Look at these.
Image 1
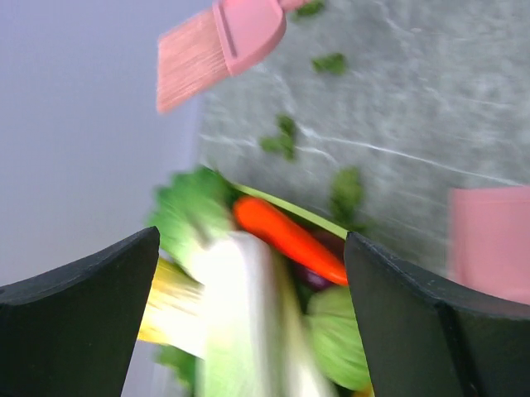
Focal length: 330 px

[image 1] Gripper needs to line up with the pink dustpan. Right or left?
right
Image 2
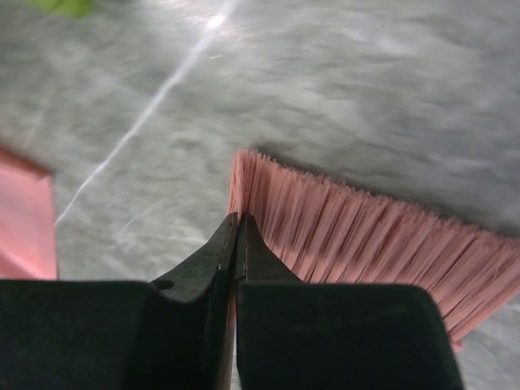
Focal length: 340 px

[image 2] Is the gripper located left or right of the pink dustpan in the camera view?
right
